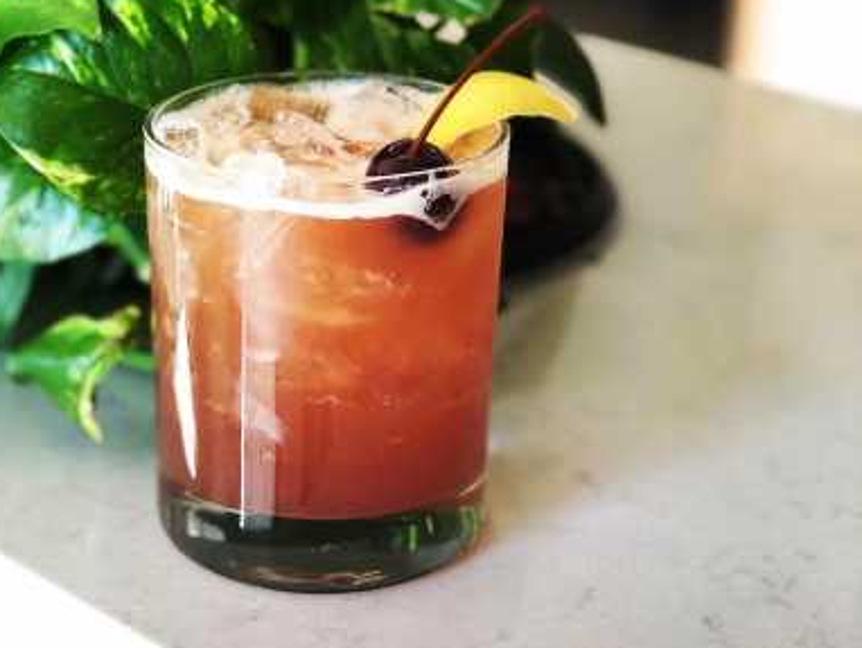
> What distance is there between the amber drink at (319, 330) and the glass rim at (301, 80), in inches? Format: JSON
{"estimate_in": 2.7}
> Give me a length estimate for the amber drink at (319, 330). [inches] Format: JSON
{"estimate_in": 4.5}
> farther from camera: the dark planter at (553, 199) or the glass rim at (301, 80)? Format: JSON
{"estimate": "dark planter"}
